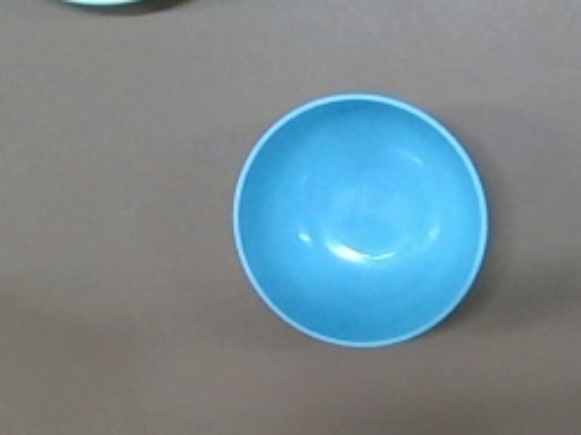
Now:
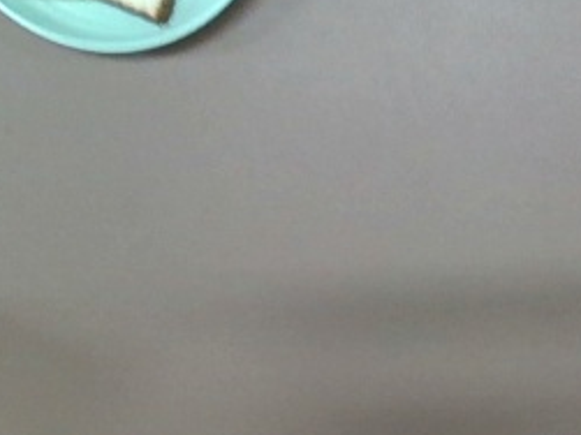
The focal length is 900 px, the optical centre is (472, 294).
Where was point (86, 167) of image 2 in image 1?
[84, 131]
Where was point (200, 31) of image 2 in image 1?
out of view
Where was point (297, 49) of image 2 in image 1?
out of view
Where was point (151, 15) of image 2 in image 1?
out of view
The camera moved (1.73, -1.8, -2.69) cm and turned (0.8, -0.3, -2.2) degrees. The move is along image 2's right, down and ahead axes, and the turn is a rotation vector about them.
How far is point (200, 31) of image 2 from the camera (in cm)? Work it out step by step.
In image 1: out of view, so can't triangulate
Depth by eye ~ 52.3 cm
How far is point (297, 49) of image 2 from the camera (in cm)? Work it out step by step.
In image 1: out of view, so can't triangulate
Depth by eye ~ 52.2 cm
